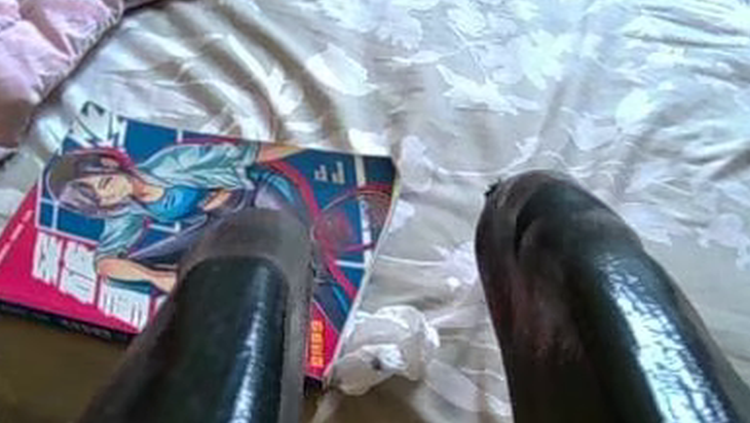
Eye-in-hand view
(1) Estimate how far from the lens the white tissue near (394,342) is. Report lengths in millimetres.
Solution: About 412 millimetres.
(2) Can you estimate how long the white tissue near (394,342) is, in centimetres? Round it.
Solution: 5 centimetres end to end.
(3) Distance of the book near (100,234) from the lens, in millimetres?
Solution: Roughly 464 millimetres from the viewpoint.
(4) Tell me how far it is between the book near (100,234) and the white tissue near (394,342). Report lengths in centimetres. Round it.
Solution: Roughly 19 centimetres in a straight line.
